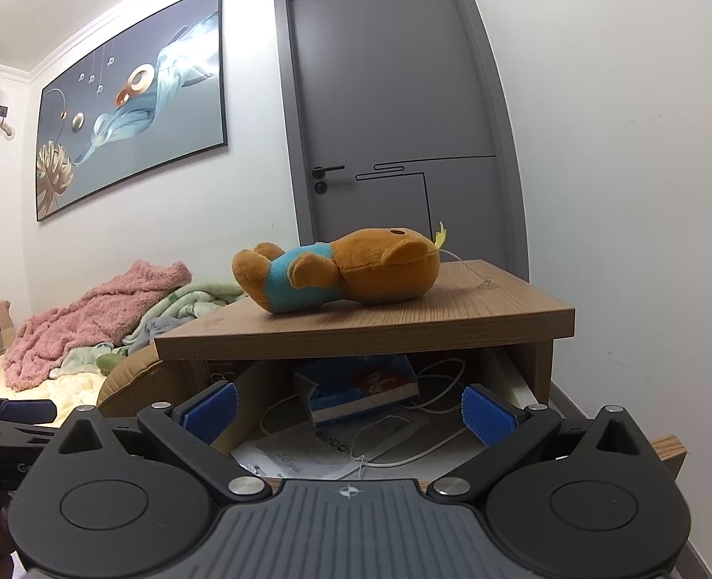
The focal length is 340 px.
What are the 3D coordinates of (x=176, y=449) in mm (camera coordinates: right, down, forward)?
(-40, 36, 65)

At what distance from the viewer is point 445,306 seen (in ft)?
0.998

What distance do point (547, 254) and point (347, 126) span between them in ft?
3.146

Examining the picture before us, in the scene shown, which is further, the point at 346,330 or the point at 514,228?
the point at 514,228

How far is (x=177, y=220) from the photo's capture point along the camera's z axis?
144.4 centimetres

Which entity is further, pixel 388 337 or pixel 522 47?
pixel 522 47

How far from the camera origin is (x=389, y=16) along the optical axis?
126.5cm

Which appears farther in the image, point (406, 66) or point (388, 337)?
point (406, 66)

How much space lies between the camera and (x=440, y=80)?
1310mm

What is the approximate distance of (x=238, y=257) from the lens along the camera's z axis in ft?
1.105

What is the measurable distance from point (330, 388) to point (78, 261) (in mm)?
1950

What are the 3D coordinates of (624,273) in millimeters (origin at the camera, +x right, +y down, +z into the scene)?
(658, -45, 667)

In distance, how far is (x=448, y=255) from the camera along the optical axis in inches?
56.44

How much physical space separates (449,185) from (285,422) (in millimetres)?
1251

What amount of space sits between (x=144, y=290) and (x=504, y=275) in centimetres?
103.1

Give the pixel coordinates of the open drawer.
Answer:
(669, 448)

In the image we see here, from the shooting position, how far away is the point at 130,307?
93.9 centimetres

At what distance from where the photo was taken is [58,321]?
96.9cm
